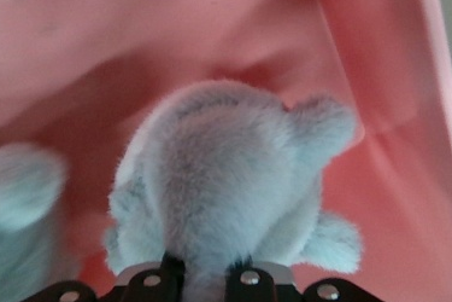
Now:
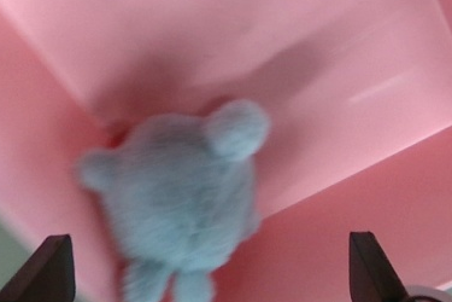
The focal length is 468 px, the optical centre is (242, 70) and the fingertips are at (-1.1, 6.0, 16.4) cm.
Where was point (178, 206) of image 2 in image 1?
out of view
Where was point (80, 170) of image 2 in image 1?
out of view
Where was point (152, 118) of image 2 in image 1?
out of view
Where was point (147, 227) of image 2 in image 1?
out of view
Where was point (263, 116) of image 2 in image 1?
[52, 170]
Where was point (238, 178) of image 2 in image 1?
[22, 244]
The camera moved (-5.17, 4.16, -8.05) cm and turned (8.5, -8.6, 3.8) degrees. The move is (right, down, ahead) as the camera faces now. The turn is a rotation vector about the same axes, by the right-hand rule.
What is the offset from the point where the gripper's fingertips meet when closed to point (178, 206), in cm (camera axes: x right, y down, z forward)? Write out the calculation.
Match in image 1: out of view, so can't triangulate
Depth by eye ≈ 24.3 cm
Right of the camera = (x - centre x) · depth / focal length = (178 - 242) · 24.3 / 468 = -3.3 cm
Down from the camera = (y - centre y) · depth / focal length = (206 - 70) · 24.3 / 468 = 7.1 cm
Offset = (right, down, depth) - fingertips = (-3.3, 7.1, 24.3) - (-1.1, 6.0, 16.4) = (-2.2, 1.1, 7.9) cm
Would closing now pinch that exact spot? no
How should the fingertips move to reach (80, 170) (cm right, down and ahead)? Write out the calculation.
Match in image 1: out of view, so can't triangulate
Depth by eye ≈ 26.6 cm
Right of the camera = (x - centre x) · depth / focal length = (80 - 242) · 26.6 / 468 = -9.2 cm
Down from the camera = (y - centre y) · depth / focal length = (170 - 70) · 26.6 / 468 = 5.7 cm
Offset = (right, down, depth) - fingertips = (-9.2, 5.7, 26.6) - (-1.1, 6.0, 16.4) = (-8.1, -0.3, 10.2) cm
Would closing now pinch that exact spot? no
